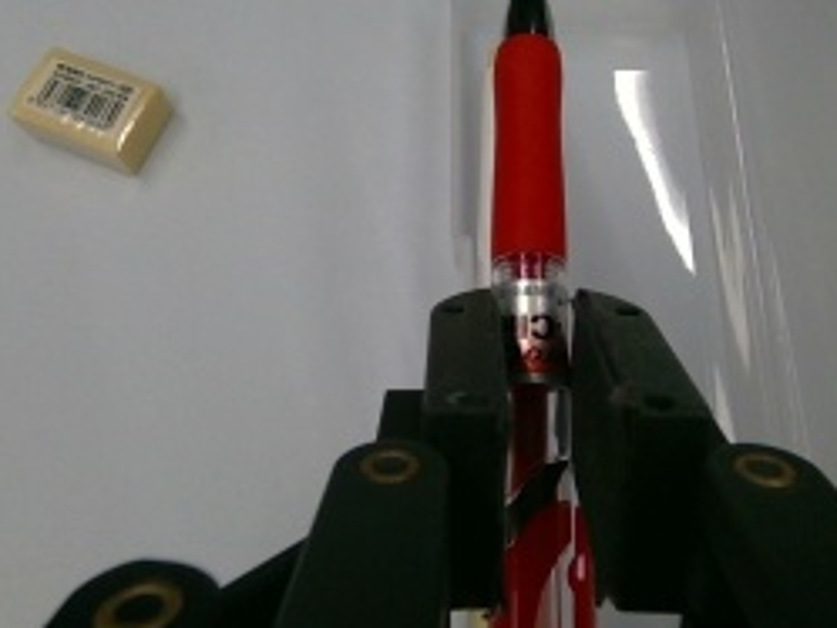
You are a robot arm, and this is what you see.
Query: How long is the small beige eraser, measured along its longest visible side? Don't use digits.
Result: Four centimetres
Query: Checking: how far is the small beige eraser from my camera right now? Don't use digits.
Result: Nineteen centimetres
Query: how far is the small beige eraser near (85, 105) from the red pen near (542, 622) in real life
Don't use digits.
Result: Seventeen centimetres
